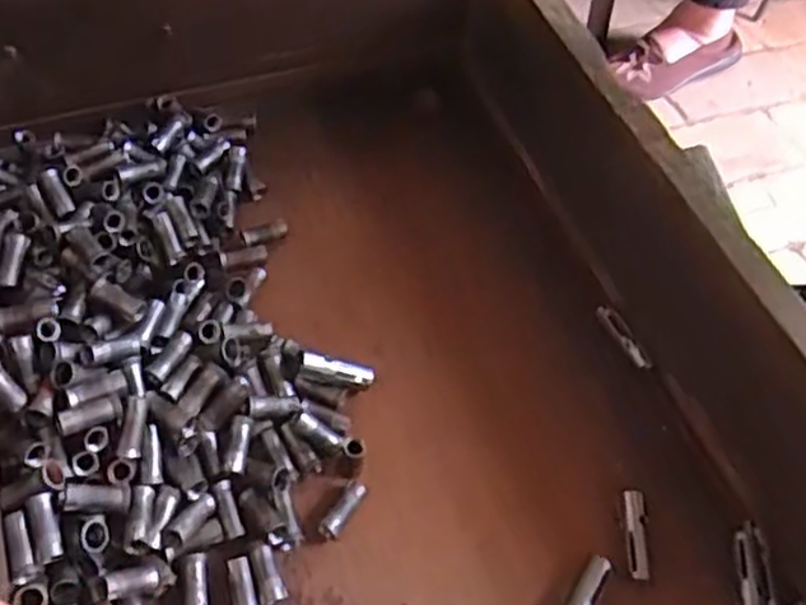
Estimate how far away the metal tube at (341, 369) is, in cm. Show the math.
Opposite edges: (299, 363), (374, 382)
Physical size ~ 3.6 cm
Apparent size = sqrt((374 - 299)**2 + (382 - 363)**2) = 77 px
Focal length ~ 810 px
Distance from the camera = focal length * physical size / apparent size = 810 * 3.6 / 77 = 37.9 cm
